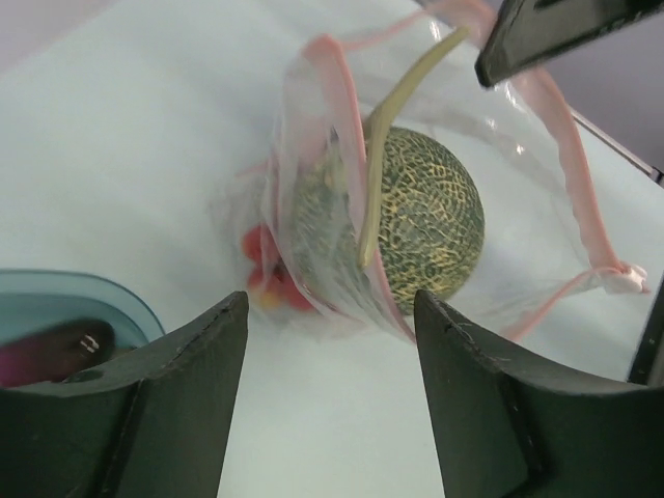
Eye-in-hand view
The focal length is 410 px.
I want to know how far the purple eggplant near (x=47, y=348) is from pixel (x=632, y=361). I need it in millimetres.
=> Approx. 561 mm.
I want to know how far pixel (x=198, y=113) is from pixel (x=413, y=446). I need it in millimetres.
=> Approx. 383 mm.
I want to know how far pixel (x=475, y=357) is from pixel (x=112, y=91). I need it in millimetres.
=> Approx. 444 mm.
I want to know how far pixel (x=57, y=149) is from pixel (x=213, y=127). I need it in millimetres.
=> Approx. 142 mm.
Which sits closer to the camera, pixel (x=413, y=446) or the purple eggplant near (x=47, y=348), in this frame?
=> The purple eggplant near (x=47, y=348).
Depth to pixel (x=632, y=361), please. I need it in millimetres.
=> Approx. 445 mm.
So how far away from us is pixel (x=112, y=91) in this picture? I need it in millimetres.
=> Approx. 404 mm.
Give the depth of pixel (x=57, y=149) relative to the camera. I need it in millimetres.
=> Approx. 372 mm.
